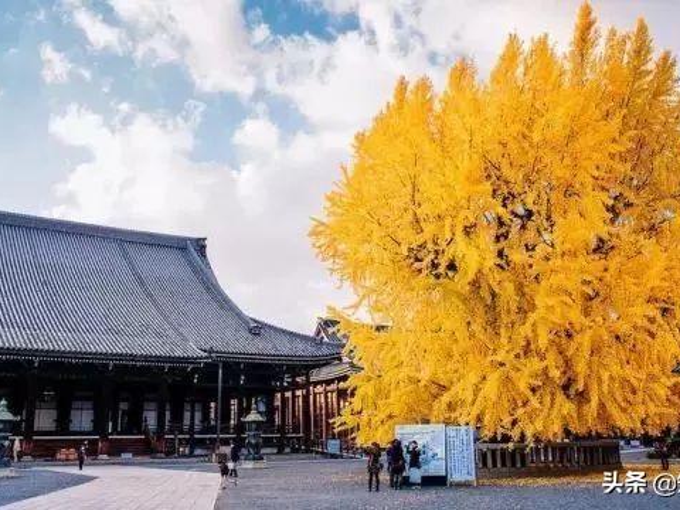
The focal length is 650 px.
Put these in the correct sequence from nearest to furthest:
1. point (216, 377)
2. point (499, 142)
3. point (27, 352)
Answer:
point (499, 142)
point (27, 352)
point (216, 377)

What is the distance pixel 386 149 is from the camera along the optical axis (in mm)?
15238

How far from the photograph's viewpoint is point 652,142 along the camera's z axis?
1512 centimetres

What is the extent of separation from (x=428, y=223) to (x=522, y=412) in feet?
14.6

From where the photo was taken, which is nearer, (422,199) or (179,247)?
(422,199)

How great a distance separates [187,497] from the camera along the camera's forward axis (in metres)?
13.0

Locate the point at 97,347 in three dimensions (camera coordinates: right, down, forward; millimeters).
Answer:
(-10062, 3847, 27274)

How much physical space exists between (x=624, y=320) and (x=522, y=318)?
2014mm

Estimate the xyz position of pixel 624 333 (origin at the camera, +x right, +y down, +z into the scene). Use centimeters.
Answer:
(586, 162, 1333)

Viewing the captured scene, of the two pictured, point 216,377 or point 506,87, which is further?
point 216,377

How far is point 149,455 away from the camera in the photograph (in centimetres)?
2779

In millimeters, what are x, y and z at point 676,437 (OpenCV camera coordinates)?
(14530, 7860, 27860)

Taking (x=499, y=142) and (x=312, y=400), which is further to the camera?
(x=312, y=400)

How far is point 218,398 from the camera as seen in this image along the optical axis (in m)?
27.2

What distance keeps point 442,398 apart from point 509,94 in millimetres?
6961

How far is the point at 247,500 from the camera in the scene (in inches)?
502

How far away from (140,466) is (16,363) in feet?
25.7

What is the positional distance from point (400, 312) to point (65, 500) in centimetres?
772

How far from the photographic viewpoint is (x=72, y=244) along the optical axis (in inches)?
1455

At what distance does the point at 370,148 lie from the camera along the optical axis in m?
15.8

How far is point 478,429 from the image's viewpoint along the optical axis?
53.4 feet

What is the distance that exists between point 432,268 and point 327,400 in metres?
24.5

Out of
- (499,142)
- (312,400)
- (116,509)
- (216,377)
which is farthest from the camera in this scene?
(312,400)
